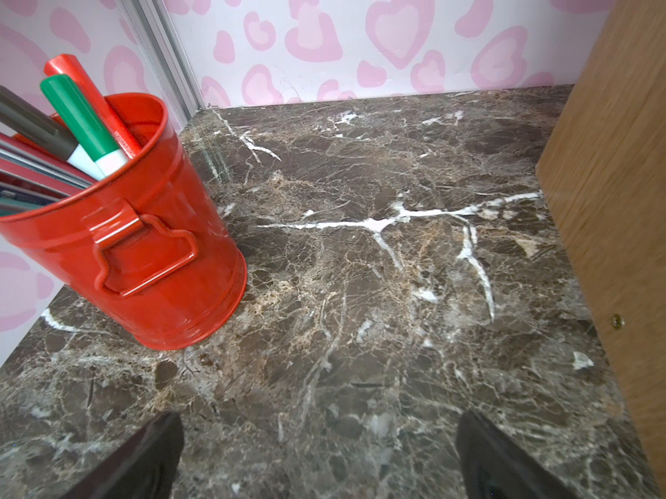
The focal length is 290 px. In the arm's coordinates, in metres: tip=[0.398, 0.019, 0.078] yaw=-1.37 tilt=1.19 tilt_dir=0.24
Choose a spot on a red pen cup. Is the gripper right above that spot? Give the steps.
Red pen cup: at (133, 240)
Spot straight below the gripper: (333, 463)
Error right in the picture: about -0.079 m
Error up in the picture: about 0.067 m
Picture right, in the arm's axes = (cos(yaw), sin(yaw)) = (cos(-1.37), sin(-1.37)) = (0.199, -0.980)
Picture up, in the arm's axes = (-sin(yaw), cos(yaw)) = (0.980, 0.199)
Move = error right * picture right + error up * picture up = -0.079 * (0.199, -0.980) + 0.067 * (0.980, 0.199) = (0.050, 0.091) m
Goal = tip + move = (0.398, 0.019) + (0.050, 0.091) = (0.448, 0.110) m
Length of the move = sqrt(0.050^2 + 0.091^2) = 0.104 m
Lined up (within 0.02 m)? 0.104 >= 0.02, so no
